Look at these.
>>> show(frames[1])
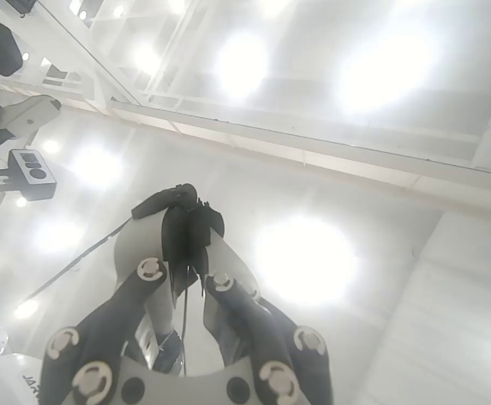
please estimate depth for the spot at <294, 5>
345 centimetres
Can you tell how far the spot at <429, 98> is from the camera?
272 centimetres
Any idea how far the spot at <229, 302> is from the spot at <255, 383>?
3 centimetres
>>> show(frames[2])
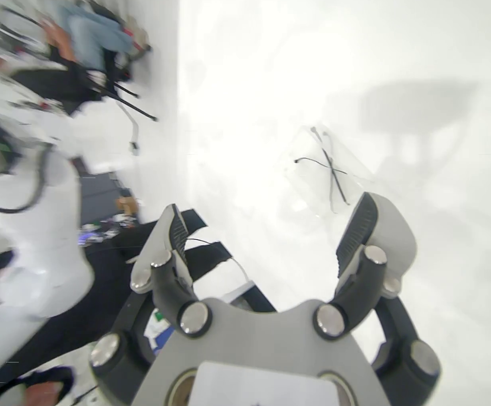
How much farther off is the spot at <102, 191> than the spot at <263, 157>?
388 centimetres
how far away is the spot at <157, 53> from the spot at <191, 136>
186 centimetres
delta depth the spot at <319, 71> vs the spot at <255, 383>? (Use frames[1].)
309 centimetres
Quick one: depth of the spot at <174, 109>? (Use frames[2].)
174 centimetres
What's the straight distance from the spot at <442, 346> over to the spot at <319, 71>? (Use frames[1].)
280 centimetres
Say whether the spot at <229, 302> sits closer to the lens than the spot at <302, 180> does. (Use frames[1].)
Yes
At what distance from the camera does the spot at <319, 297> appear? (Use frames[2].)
28 centimetres
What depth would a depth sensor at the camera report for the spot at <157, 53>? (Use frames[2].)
164 centimetres
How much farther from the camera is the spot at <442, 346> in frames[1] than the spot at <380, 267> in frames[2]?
188 centimetres
